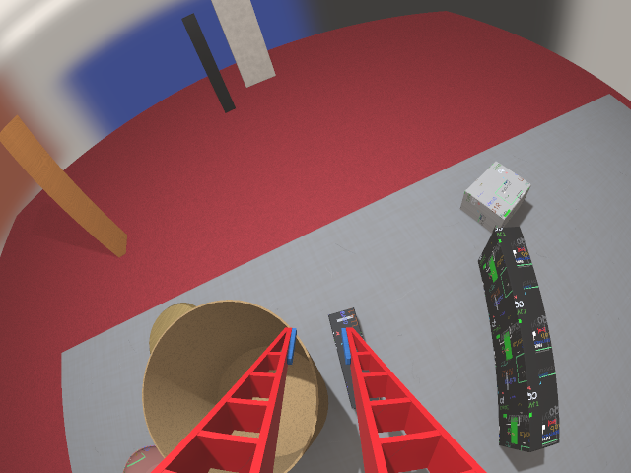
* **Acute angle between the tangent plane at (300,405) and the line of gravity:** 90 deg
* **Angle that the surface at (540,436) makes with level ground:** 0 deg
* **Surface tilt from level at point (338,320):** 0 deg
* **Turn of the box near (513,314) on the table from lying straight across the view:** 86 deg
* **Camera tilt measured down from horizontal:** 54 deg
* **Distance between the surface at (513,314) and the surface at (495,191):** 15.8 centimeters
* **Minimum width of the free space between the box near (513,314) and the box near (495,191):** 3.1 centimeters
